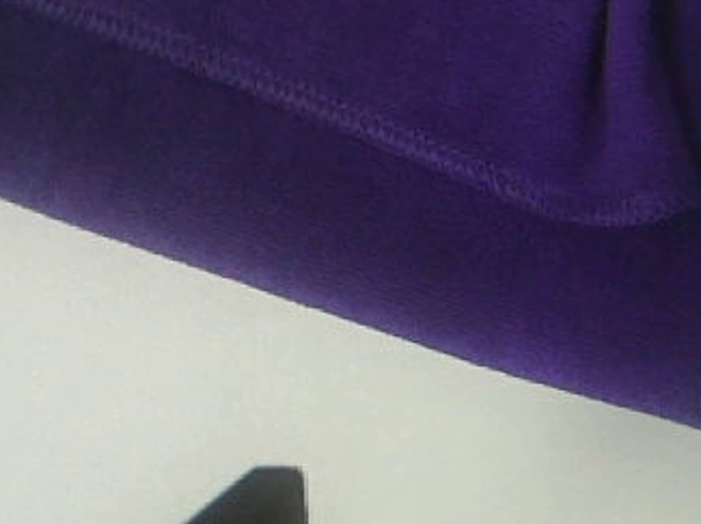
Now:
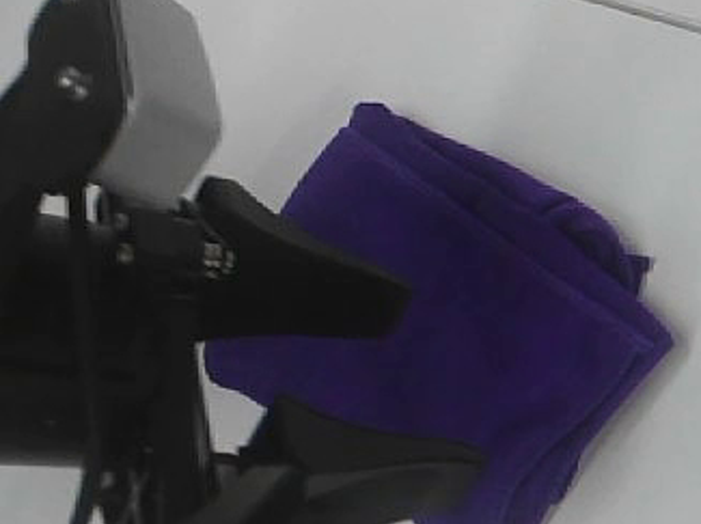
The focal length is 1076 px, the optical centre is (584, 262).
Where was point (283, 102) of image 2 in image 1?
out of view
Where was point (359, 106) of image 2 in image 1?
out of view
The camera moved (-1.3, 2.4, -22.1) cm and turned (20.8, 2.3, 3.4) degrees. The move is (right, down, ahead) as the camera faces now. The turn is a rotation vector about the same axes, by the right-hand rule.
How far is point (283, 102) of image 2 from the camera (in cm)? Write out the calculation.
Same point in image 1: out of view, so can't triangulate
Estimated depth ≈ 48.4 cm
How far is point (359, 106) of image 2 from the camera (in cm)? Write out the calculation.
Same point in image 1: out of view, so can't triangulate
Estimated depth ≈ 45.9 cm
